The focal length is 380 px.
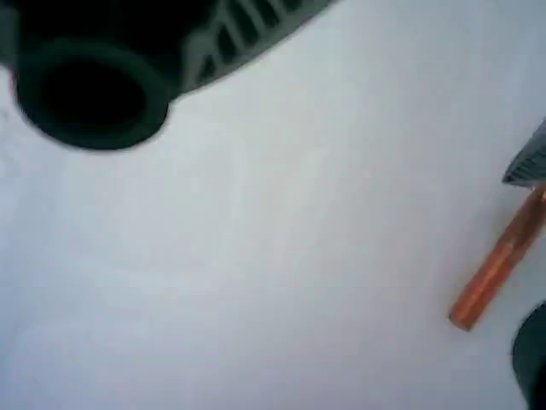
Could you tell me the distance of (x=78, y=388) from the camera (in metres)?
0.280

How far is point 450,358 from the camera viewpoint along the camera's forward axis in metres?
0.273

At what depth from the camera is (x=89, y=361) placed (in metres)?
0.280
